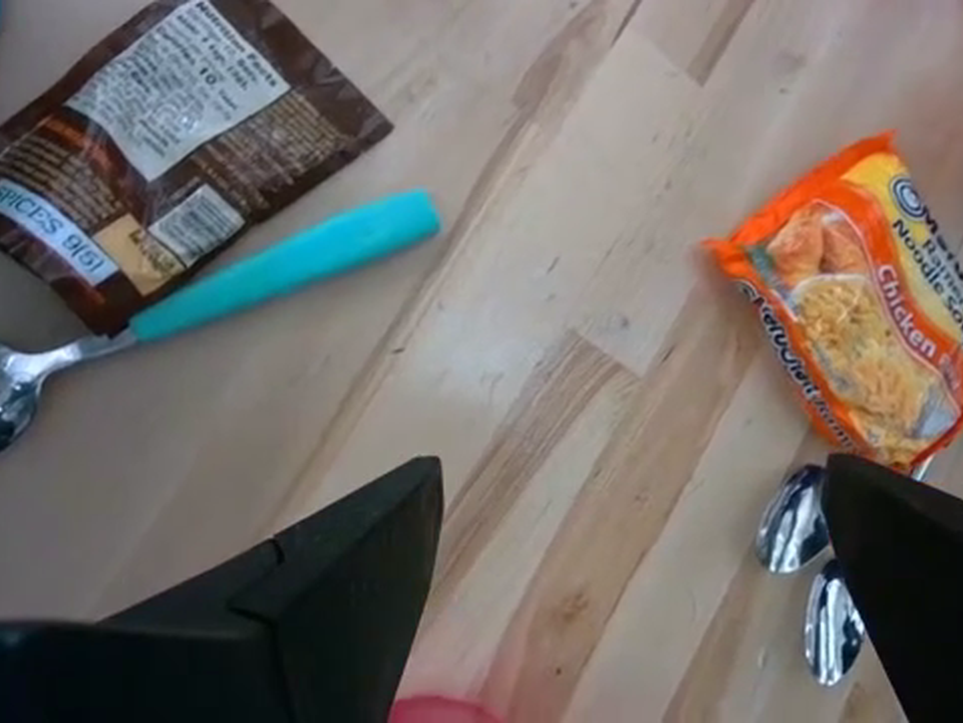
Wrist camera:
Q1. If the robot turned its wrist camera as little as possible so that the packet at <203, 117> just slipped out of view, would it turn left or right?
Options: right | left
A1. right

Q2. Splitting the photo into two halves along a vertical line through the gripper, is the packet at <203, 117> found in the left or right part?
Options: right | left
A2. left

